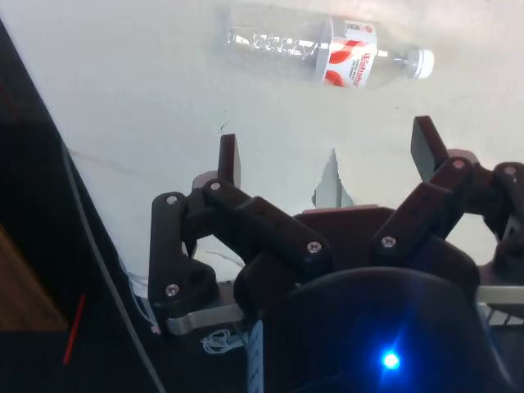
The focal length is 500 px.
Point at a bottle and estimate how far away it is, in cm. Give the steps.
Position in the image: (336, 51)
Endpoints: (228, 34), (432, 66)
Span in the image = sqrt((432 - 228)^2 + (66 - 34)^2) = 206 px
Physical span ≈ 22.9 cm
Distance = focal length * physical span / span in the image = 500 * 22.9 / 206 = 55.6 cm
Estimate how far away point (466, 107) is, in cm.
63.8
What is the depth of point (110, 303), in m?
1.27
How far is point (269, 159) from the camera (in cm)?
70.8
